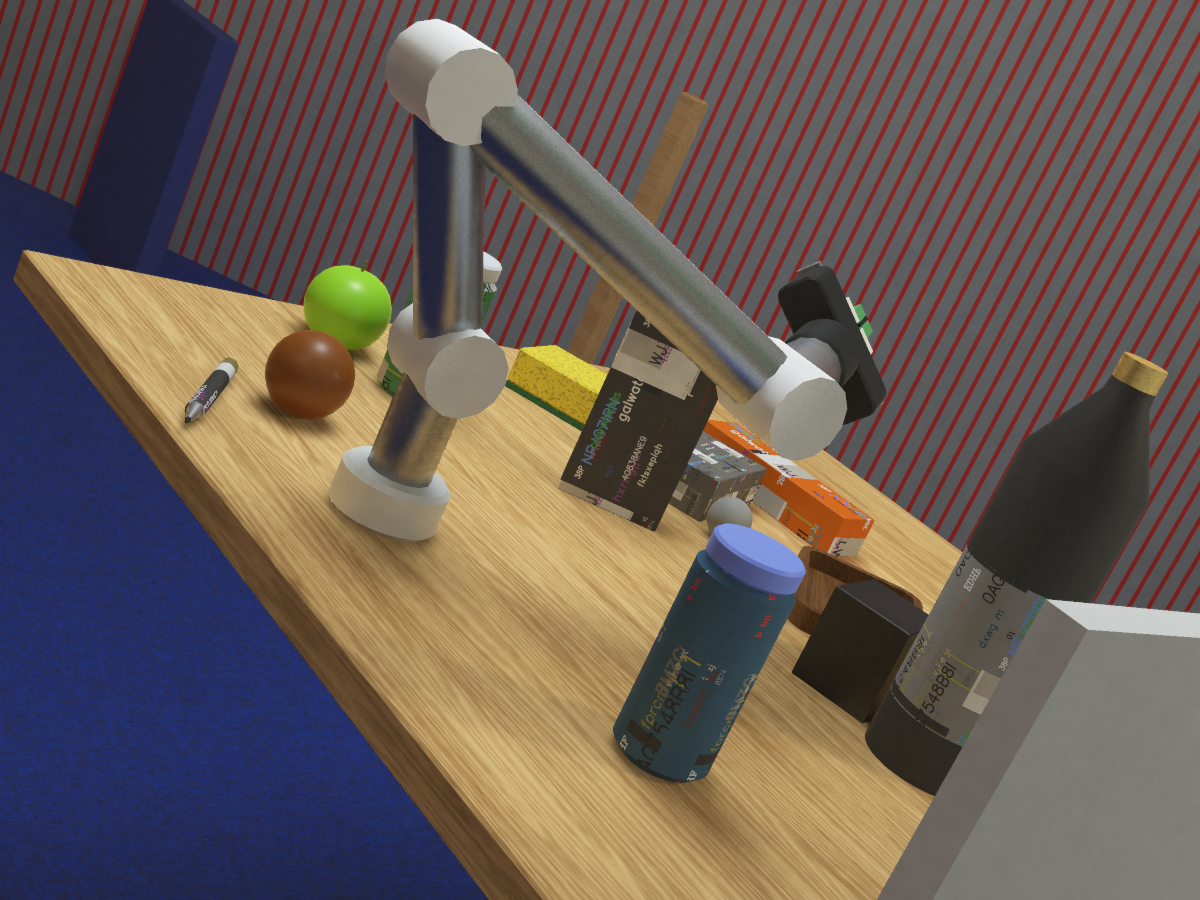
Please estimate how far the ball near [729, 513] lies from the jar near [708, 653].

Around 0.45m

Checking: how far is the ball near [729, 513] from my camera right now?

Around 1.36m

So how far away from us is the bottle near [1020, 565] in this picture?

Around 1.04m

